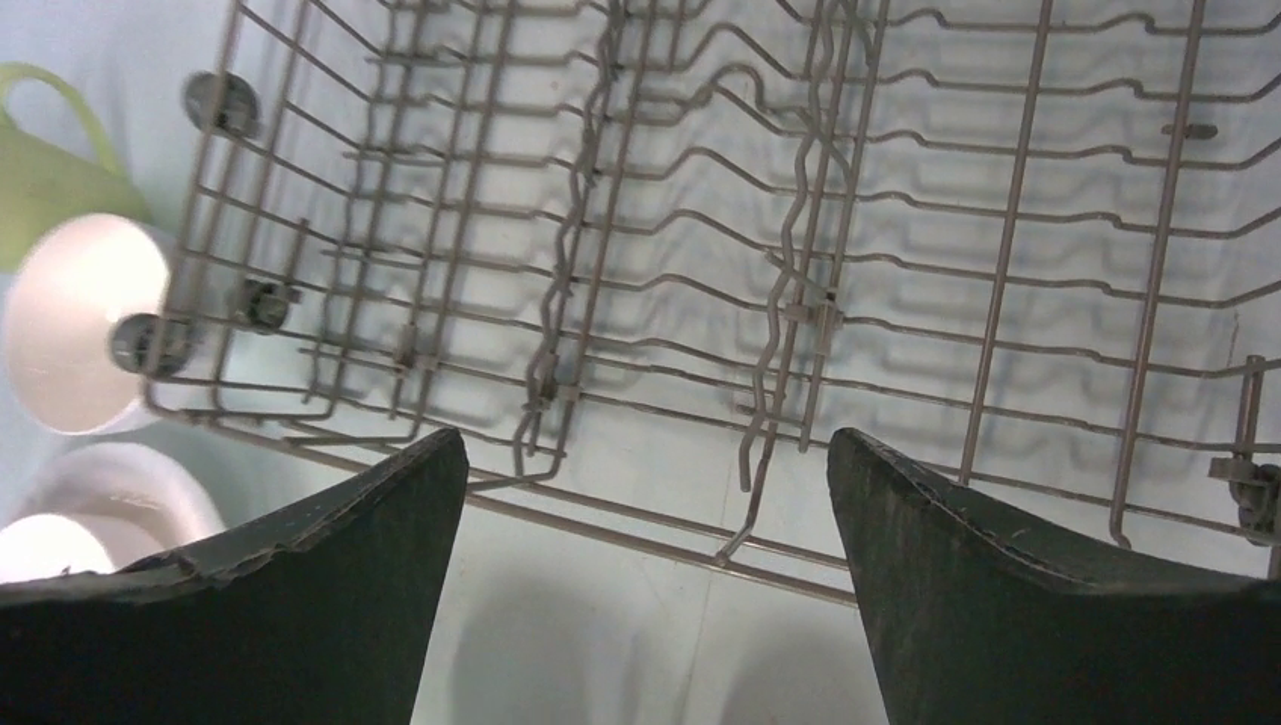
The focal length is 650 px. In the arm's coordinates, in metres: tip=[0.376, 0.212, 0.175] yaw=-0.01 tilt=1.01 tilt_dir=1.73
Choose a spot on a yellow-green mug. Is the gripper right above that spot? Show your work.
Yellow-green mug: at (59, 188)
Going straight down, the gripper lands at: (737, 437)
Error right in the image: about -0.369 m
Error up in the image: about 0.141 m
Image right, in the arm's axes = (cos(yaw), sin(yaw)) = (cos(-0.01), sin(-0.01)) = (1.000, -0.010)
Image up, in the arm's axes = (-sin(yaw), cos(yaw)) = (0.010, 1.000)
Move = error right * image right + error up * image up = -0.369 * (1.000, -0.010) + 0.141 * (0.010, 1.000) = (-0.368, 0.145) m
Target = tip + move = (0.376, 0.212) + (-0.368, 0.145) = (0.008, 0.357) m
Distance to move = sqrt((-0.368)^2 + 0.145^2) = 0.396 m
Lined up (within 0.02 m)? 0.396 >= 0.02, so no
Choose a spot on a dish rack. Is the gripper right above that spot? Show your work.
Dish rack: at (647, 237)
Going straight down, the gripper lands at: (737, 437)
Error right in the image: about -0.043 m
Error up in the image: about 0.102 m
Image right, in the arm's axes = (cos(yaw), sin(yaw)) = (cos(-0.01), sin(-0.01)) = (1.000, -0.010)
Image up, in the arm's axes = (-sin(yaw), cos(yaw)) = (0.010, 1.000)
Move = error right * image right + error up * image up = -0.043 * (1.000, -0.010) + 0.102 * (0.010, 1.000) = (-0.042, 0.102) m
Target = tip + move = (0.376, 0.212) + (-0.042, 0.102) = (0.334, 0.314) m
Distance to move = sqrt((-0.042)^2 + 0.102^2) = 0.110 m
Lined up (within 0.02 m)? 0.110 >= 0.02, so no
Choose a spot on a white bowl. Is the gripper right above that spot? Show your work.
White bowl: at (91, 280)
Going straight down, the gripper lands at: (737, 437)
Error right in the image: about -0.361 m
Error up in the image: about 0.090 m
Image right, in the arm's axes = (cos(yaw), sin(yaw)) = (cos(-0.01), sin(-0.01)) = (1.000, -0.010)
Image up, in the arm's axes = (-sin(yaw), cos(yaw)) = (0.010, 1.000)
Move = error right * image right + error up * image up = -0.361 * (1.000, -0.010) + 0.090 * (0.010, 1.000) = (-0.360, 0.094) m
Target = tip + move = (0.376, 0.212) + (-0.360, 0.094) = (0.016, 0.306) m
Distance to move = sqrt((-0.360)^2 + 0.094^2) = 0.372 m
Lined up (within 0.02 m)? 0.372 >= 0.02, so no
